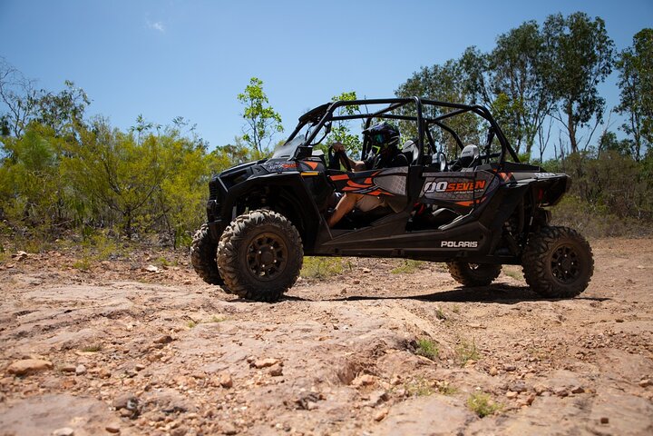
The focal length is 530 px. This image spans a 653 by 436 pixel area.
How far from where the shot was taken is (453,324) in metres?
4.58

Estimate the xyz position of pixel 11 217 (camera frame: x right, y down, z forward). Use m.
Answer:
(-6.41, -0.01, 10.86)

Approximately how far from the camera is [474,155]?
6.50 metres

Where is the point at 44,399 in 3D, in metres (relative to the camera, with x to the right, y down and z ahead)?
(-1.27, 0.82, 2.41)

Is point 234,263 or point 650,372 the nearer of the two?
point 650,372

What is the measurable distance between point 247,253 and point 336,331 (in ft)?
5.28

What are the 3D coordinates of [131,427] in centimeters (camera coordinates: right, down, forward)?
(-82, 88, 225)

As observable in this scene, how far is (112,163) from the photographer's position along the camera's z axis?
11188mm

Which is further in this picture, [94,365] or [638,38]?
[638,38]

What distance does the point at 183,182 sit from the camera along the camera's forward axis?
11172mm

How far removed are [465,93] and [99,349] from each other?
3143 cm

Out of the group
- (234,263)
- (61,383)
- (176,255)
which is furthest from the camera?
(176,255)

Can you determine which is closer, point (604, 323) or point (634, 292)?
point (604, 323)

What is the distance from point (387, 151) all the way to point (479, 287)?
9.02ft

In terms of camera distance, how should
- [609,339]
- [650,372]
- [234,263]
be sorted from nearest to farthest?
[650,372] < [609,339] < [234,263]

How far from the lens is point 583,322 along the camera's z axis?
461 cm

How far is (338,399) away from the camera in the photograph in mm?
2584

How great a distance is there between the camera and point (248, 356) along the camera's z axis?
9.91 feet

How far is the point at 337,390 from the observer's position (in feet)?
8.83

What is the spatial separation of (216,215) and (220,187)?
0.32 metres

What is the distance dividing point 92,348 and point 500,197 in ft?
15.6

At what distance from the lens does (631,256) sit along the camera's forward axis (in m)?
11.8

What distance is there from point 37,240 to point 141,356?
311 inches
